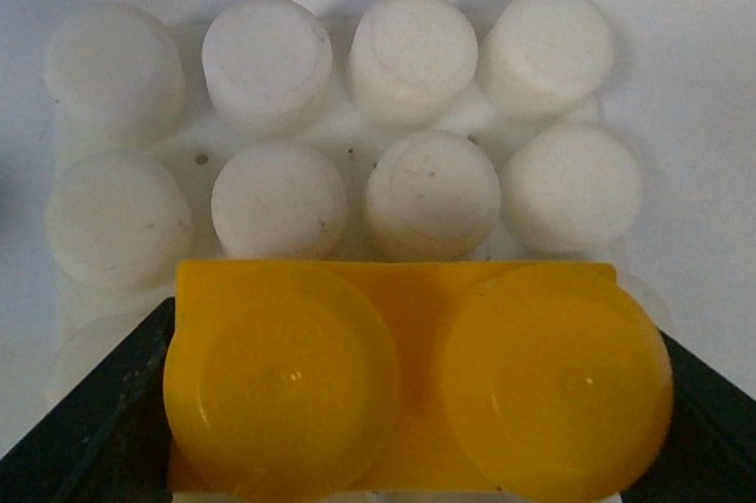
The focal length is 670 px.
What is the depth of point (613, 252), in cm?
14.8
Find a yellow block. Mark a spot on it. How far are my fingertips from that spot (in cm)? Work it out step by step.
Where the fingertips would meet: pixel (392, 327), depth ≈ 10.2 cm
Yellow block: pixel (320, 378), depth ≈ 6.9 cm
Forward = object depth − fingertip depth = 6.9 − 10.2 = -3.3 cm
Right of the fingertips ≈ -1.1 cm
Down from the fingertips ≈ 0.0 cm
Distance = √(forward² + right² + down²) = √((-3.3)² + (-1.1)² + 0.0²) = 3.5 cm
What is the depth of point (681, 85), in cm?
18.0
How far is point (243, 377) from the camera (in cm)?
6.9
